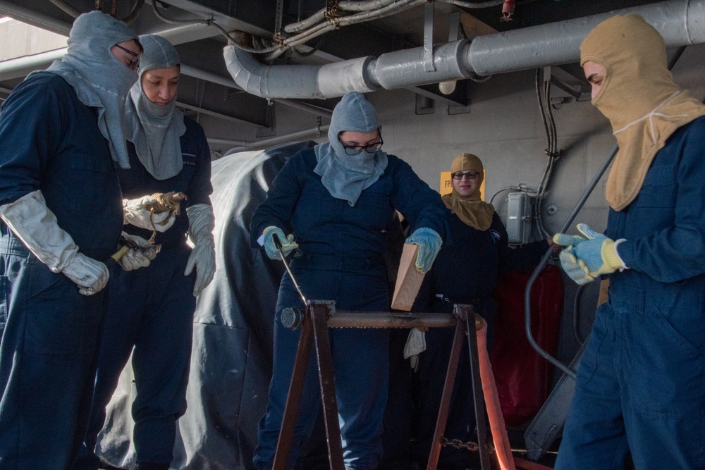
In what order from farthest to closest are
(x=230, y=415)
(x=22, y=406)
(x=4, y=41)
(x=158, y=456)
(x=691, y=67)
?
1. (x=4, y=41)
2. (x=691, y=67)
3. (x=230, y=415)
4. (x=158, y=456)
5. (x=22, y=406)

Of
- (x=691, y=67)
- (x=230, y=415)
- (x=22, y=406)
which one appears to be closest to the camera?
(x=22, y=406)

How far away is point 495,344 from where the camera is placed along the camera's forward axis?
12.9 ft

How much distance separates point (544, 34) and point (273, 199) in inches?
58.9

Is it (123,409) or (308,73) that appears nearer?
(123,409)

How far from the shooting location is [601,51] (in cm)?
193

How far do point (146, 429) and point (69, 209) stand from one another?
2.84 ft

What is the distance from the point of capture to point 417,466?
329 centimetres

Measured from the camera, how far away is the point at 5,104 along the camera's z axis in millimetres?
2010

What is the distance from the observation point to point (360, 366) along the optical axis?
7.99 ft

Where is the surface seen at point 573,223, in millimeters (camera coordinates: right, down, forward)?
(1303, -66, 4070)

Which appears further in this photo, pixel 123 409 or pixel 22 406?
pixel 123 409

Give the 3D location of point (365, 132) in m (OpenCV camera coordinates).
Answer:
(0.05, -0.38, 2.54)

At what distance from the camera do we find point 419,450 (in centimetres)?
339

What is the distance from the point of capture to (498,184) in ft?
14.6

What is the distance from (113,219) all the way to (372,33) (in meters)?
2.85

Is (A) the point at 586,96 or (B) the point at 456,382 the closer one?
(B) the point at 456,382

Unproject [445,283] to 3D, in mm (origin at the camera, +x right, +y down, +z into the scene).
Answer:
(458, 240, 3408)

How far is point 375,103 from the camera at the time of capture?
520 centimetres

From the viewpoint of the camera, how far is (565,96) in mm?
4156

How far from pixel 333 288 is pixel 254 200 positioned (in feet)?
3.56

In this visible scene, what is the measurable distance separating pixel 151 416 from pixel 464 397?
1613mm

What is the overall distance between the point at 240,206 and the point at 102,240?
1.33 meters
